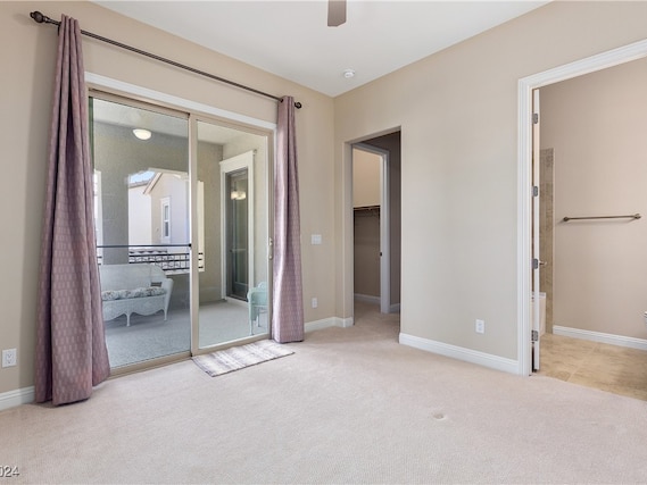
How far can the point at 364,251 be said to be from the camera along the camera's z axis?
6168 mm

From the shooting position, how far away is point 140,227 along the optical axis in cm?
298

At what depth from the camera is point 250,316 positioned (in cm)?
376

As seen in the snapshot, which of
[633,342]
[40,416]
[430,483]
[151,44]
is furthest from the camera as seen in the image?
[633,342]

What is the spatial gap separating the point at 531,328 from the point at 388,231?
8.85 feet

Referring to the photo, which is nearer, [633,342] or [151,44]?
[151,44]

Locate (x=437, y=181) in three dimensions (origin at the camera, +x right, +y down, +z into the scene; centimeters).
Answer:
(110, -60, 335)

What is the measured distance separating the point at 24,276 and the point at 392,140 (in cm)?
470

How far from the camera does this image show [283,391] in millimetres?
2531

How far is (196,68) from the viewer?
3.17 meters

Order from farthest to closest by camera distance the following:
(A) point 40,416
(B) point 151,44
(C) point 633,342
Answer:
(C) point 633,342
(B) point 151,44
(A) point 40,416

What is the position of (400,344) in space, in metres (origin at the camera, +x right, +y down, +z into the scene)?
(0.81, 1.08, 3.62)

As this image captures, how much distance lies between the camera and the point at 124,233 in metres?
2.90

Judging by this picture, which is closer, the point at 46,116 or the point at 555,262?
the point at 46,116

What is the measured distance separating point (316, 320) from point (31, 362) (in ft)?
8.89

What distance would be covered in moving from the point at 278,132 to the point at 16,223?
242 cm

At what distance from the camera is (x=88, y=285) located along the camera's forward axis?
2.38 meters

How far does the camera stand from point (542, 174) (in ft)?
13.0

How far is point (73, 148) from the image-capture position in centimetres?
239

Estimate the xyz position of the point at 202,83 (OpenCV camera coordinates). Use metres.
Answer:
(-1.14, -1.51, 3.24)

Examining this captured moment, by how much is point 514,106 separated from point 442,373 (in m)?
2.28

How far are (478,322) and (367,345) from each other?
1116 mm
